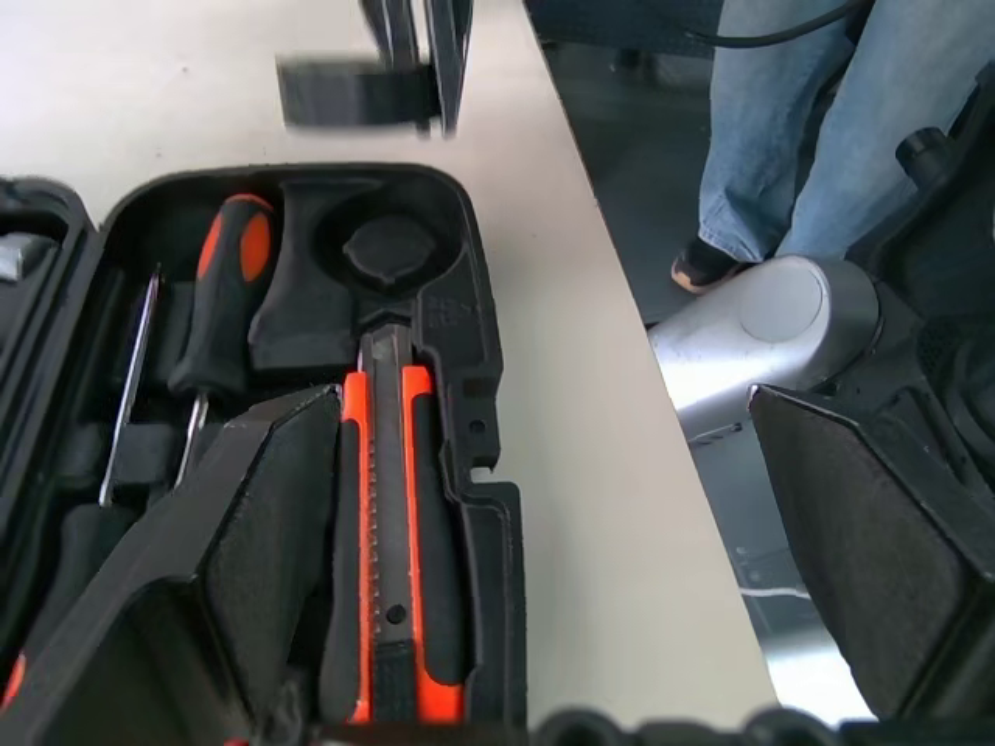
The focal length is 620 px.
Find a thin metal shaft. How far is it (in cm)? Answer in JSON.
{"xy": [132, 379], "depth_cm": 19.9}
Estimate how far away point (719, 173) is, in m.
0.997
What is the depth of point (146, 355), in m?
0.208
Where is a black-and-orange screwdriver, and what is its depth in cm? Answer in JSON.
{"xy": [398, 637], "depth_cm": 15.7}
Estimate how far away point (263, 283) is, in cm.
22.2
